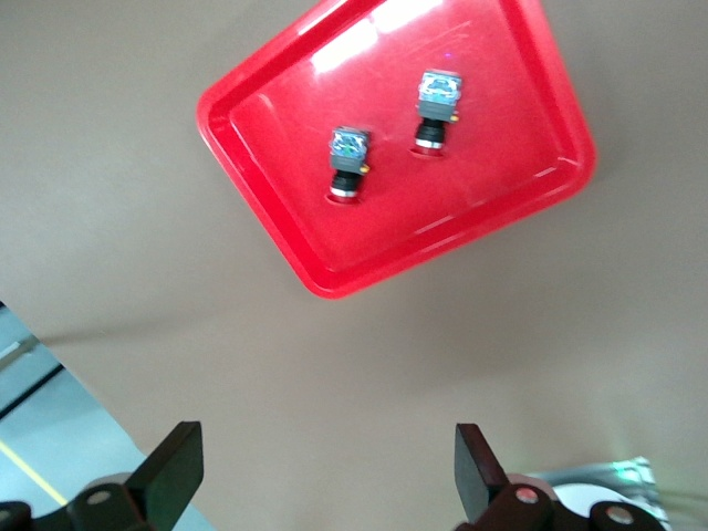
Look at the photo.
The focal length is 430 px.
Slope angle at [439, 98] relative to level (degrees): 3 degrees
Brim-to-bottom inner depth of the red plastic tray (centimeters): 3 centimeters
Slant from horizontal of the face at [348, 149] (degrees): 8 degrees
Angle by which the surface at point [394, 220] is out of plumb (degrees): 89 degrees
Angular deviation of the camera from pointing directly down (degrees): 29 degrees
